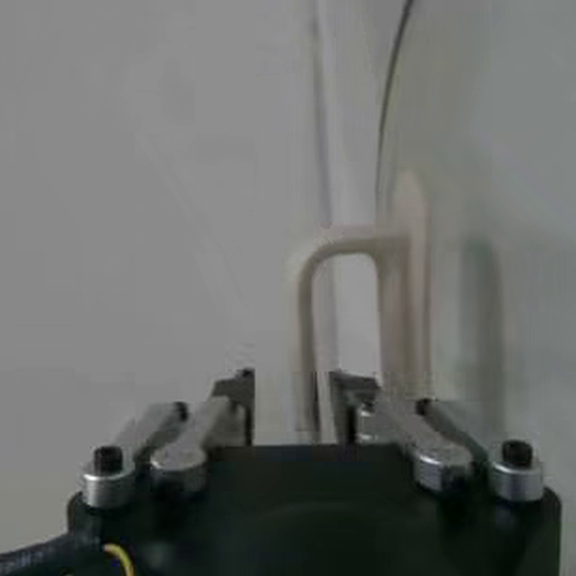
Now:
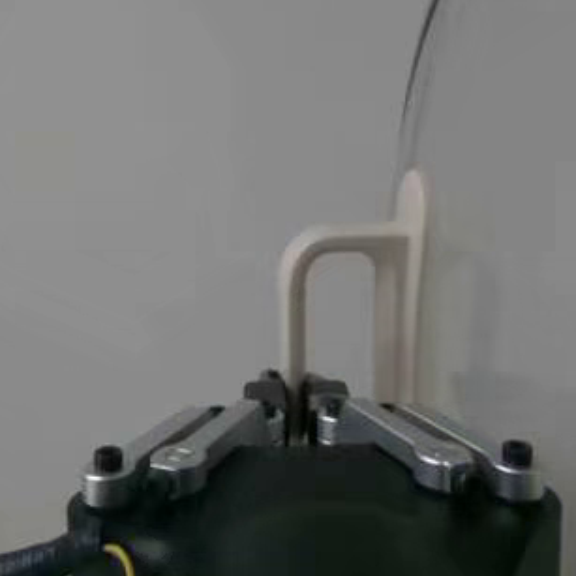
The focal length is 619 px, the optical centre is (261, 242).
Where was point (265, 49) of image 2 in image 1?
out of view
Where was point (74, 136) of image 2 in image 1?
out of view
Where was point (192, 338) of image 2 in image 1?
out of view
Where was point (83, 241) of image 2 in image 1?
out of view
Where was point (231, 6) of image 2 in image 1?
out of view
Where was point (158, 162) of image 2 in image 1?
out of view
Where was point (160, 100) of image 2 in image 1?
out of view
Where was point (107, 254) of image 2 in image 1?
out of view
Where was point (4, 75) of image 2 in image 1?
out of view
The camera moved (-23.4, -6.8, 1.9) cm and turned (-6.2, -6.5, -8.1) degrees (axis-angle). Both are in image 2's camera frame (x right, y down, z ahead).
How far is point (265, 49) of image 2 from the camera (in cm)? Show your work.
In image 1: out of view, so can't triangulate
Depth by eye ~ 51.7 cm
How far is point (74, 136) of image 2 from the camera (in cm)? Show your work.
In image 1: out of view, so can't triangulate
Depth by eye ~ 54.7 cm
